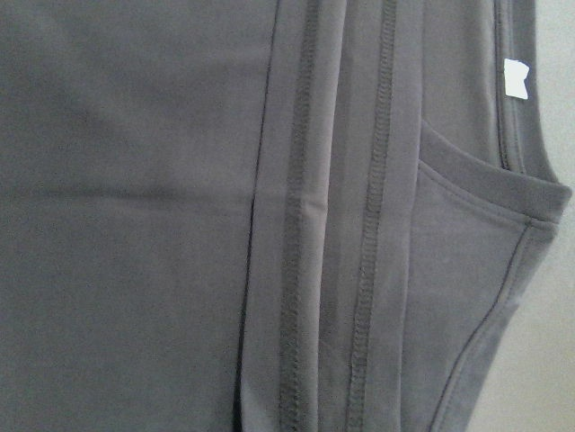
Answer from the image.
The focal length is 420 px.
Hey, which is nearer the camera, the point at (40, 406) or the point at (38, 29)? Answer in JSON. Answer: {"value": "point at (40, 406)"}
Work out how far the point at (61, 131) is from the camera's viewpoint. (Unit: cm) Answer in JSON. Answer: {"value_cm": 16.6}
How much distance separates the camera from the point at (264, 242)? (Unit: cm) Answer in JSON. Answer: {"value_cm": 16.9}
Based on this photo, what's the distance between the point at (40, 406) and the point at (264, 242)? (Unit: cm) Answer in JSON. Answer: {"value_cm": 9.9}
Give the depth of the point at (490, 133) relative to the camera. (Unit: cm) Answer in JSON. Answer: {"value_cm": 19.5}
